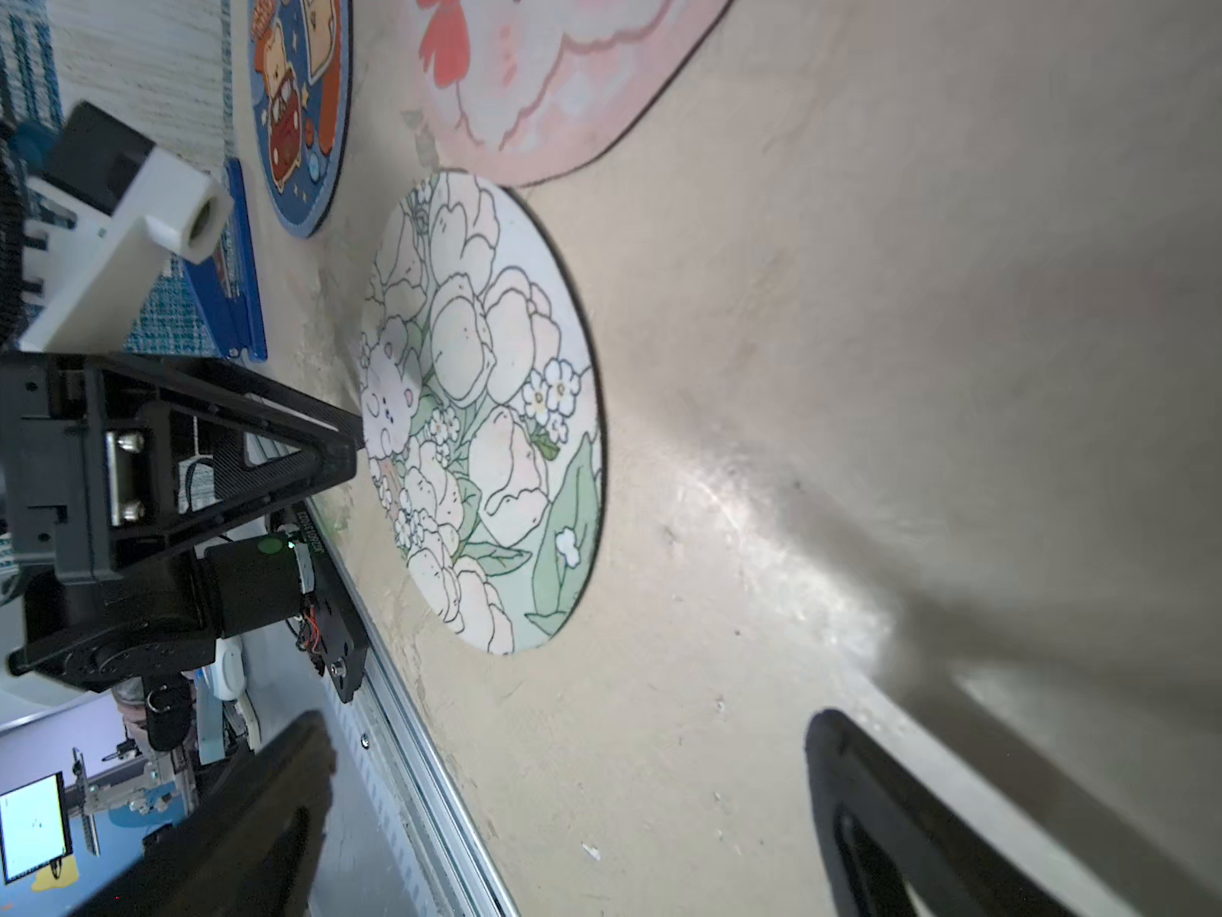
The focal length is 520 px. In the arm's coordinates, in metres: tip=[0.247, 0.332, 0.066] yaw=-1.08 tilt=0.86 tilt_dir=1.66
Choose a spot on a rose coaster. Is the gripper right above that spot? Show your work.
Rose coaster: pixel (480, 387)
Where the gripper would land: (727, 645)
Error right in the image ≈ -0.108 m
Error up in the image ≈ 0.058 m
Image right, in the arm's axes = (cos(yaw), sin(yaw)) = (cos(-1.08), sin(-1.08)) = (0.471, -0.882)
Image up, in the arm's axes = (-sin(yaw), cos(yaw)) = (0.882, 0.471)
Move = error right × image right + error up × image up = -0.108 × (0.471, -0.882) + 0.058 × (0.882, 0.471) = (0.000, 0.123) m
New position = tip + move = (0.247, 0.332) + (0.000, 0.123) = (0.247, 0.455) m
Distance to move = √(0.000² + 0.123²) = 0.123 m
Lined up (within 0.02 m)? 0.123 ≥ 0.02, so no
